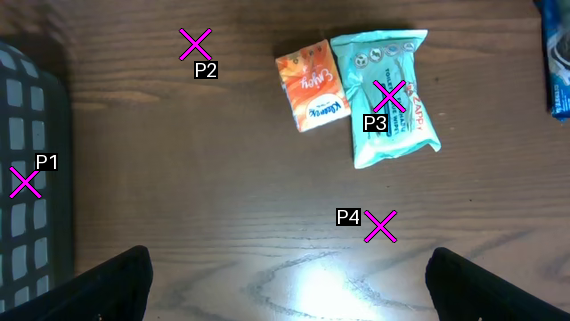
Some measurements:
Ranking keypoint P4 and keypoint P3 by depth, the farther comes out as keypoint P4.
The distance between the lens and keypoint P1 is 25.1 cm.
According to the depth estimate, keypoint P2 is 30.9 cm from the camera.
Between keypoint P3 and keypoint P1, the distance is 32.9 cm.
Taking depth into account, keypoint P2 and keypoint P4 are 27.5 cm apart.
